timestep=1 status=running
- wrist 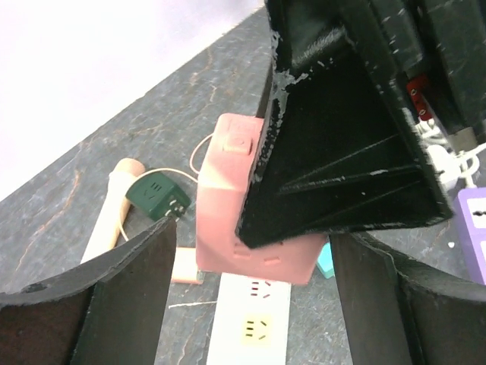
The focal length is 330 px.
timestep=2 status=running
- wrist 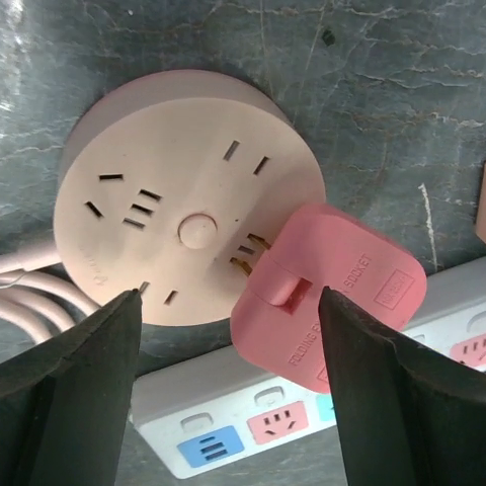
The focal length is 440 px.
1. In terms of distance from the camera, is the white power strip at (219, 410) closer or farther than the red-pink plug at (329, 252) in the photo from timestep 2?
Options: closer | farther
farther
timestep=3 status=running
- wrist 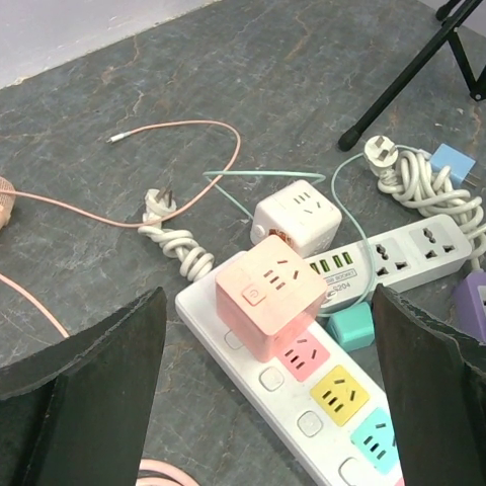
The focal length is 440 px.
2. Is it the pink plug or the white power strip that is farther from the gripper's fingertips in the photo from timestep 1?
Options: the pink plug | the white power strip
the white power strip
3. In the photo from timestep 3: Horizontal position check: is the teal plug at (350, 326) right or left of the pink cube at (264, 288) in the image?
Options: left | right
right
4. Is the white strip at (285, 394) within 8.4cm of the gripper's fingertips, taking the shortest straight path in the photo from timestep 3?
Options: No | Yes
No
